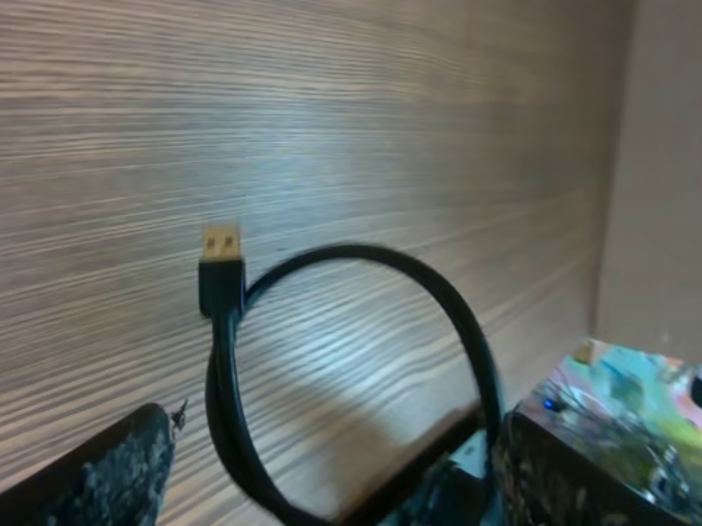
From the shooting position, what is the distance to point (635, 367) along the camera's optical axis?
6.871 feet

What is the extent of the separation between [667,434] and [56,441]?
7.939 ft

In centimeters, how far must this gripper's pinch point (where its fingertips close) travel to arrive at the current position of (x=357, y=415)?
32.1

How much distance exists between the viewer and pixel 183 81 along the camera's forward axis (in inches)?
9.53

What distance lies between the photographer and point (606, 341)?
85.3 cm

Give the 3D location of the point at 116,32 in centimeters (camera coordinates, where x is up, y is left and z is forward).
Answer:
(10.7, 10.9, 21.5)

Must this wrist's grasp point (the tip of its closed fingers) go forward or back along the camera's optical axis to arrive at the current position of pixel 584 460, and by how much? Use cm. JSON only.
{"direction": "back", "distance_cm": 2.2}

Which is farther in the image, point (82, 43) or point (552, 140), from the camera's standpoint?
point (552, 140)

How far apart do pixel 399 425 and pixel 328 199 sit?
0.794ft

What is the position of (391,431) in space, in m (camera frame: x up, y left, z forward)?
(-0.158, -0.037, 0.444)

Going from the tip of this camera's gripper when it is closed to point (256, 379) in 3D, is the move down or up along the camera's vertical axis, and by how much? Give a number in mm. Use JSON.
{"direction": "down", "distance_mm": 43}

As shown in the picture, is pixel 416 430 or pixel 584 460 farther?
pixel 416 430

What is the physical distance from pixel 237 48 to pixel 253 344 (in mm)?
177

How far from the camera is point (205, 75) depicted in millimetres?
250

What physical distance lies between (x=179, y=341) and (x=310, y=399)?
125 millimetres

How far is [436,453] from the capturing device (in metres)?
0.500

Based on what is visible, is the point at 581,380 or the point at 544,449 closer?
the point at 544,449

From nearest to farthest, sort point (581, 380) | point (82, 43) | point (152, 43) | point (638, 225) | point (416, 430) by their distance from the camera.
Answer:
point (82, 43)
point (152, 43)
point (416, 430)
point (638, 225)
point (581, 380)

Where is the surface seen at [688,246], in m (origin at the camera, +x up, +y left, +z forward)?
(0.026, -0.518, 0.735)

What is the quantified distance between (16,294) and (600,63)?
724 millimetres

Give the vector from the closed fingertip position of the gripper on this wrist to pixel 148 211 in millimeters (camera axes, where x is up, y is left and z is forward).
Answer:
(61, 101, 146)

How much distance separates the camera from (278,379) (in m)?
0.327

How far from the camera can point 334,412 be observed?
377 mm

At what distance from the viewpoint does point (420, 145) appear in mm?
396

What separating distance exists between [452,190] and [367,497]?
0.965 ft

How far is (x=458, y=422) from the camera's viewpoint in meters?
0.539

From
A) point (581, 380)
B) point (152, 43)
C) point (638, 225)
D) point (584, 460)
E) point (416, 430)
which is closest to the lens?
point (584, 460)
